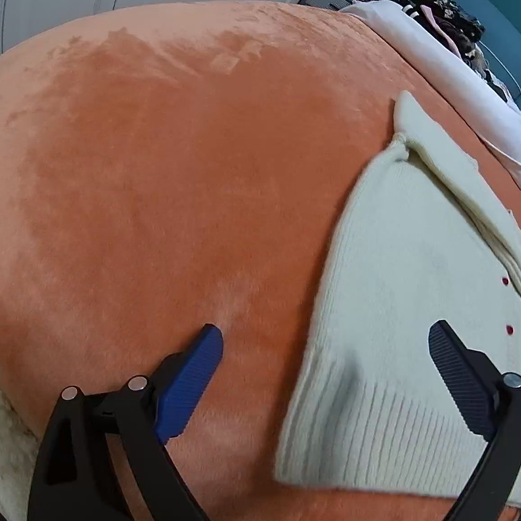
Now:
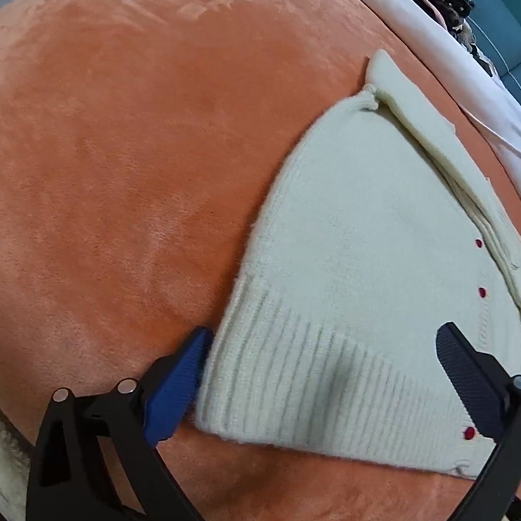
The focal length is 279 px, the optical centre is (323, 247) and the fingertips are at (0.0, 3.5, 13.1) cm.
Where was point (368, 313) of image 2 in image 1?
[412, 363]
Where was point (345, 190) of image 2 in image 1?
[388, 250]
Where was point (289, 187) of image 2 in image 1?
[343, 258]
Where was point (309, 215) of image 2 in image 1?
[361, 282]
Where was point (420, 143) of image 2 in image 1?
[448, 188]
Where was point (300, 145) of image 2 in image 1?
[347, 212]
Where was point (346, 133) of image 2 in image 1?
[384, 191]
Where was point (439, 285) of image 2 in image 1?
[470, 327]
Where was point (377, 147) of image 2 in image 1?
[411, 199]
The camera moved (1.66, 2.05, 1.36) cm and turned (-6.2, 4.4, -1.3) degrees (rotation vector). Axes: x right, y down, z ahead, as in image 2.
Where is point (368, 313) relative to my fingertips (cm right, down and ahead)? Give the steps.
In image 1: (412, 363)
Lens distortion: too large to triangulate
Depth ≈ 15.3 cm
Right of the camera = (x - centre x) * depth / focal length = (368 - 323) * 15.3 / 279 = 2.5 cm
Down from the camera = (y - centre y) * depth / focal length = (313 - 247) * 15.3 / 279 = 3.6 cm
From the fingertips = (right, down, depth) - fingertips = (2.5, 3.6, 15.3) - (0.0, 3.5, 13.1) = (2.5, 0.1, 2.2) cm
Between the fingers? no
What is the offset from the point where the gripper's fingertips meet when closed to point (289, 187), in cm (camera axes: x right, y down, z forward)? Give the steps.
In image 1: (343, 258)
Lens distortion: small
With the camera's turn undone = (343, 258) rotated by (6.2, -4.4, 1.3) degrees = (322, 228)
Parallax in y = 228 - 187 = 41 px
Pixels from centre = 228 - 247 = -19 px
Depth = (focal length * move down - pixels from centre * move ahead) / parallax = (279 * 2.05 - (-19) * 1.36) / 41 = (571.95 - (-25.84)) / 41 = 597.79 / 41 = 14.6 cm
Right of the camera = (x - centre x) * depth / focal length = (289 - 323) * 14.6 / 279 = -1.8 cm
Down from the camera = (y - centre y) * depth / focal length = (187 - 247) * 14.6 / 279 = -3.1 cm
From the fingertips = (right, down, depth) - fingertips = (-1.8, -3.1, 14.6) - (0.0, 3.5, 13.1) = (-1.8, -6.6, 1.5) cm
Between the fingers? no
